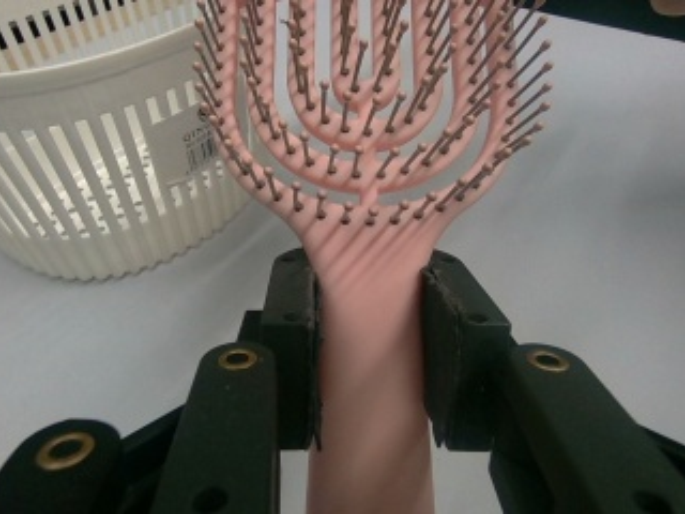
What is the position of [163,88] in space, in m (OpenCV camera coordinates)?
(-0.063, -0.059, 0.160)

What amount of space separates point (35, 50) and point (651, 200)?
1.108 feet

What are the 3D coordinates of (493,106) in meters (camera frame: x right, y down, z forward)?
(0.029, -0.029, 0.090)

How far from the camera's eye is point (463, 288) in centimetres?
8.5

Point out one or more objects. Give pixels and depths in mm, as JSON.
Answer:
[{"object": "basket", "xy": [31, 161], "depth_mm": 154}, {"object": "pink hairbrush", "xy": [373, 193], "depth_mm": 84}]

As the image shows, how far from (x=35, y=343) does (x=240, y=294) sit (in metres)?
0.088

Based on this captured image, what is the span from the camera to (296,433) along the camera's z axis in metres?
0.079

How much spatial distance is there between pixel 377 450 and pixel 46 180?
0.149m

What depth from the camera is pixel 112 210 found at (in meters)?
0.180

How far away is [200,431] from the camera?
56 mm

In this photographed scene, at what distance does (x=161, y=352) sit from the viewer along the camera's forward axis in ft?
0.623

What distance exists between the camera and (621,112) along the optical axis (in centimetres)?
33.7

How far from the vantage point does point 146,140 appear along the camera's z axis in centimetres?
16.7

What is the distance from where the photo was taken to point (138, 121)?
0.173 meters

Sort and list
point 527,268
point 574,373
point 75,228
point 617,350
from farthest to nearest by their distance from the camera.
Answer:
point 527,268
point 617,350
point 75,228
point 574,373

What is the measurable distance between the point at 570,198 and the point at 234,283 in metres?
0.194

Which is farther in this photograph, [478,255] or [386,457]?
[478,255]

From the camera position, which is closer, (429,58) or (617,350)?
(429,58)
